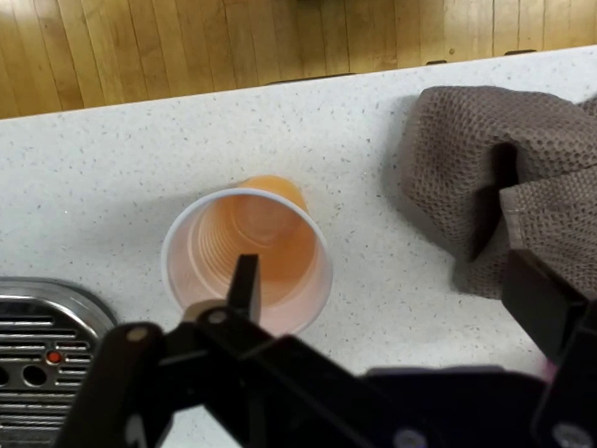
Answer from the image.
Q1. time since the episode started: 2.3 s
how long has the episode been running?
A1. 2.3 seconds

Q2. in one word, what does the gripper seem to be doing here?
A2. grasping

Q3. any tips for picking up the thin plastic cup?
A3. grip it gently so the thin plastic sides don't get crushed.

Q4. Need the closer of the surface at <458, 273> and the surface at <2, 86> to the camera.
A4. surface at <458, 273>

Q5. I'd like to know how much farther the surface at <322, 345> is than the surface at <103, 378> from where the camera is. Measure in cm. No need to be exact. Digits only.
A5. 30

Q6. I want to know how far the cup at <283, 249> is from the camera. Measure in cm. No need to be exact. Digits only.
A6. 35

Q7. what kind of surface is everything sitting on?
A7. a speckled white countertop

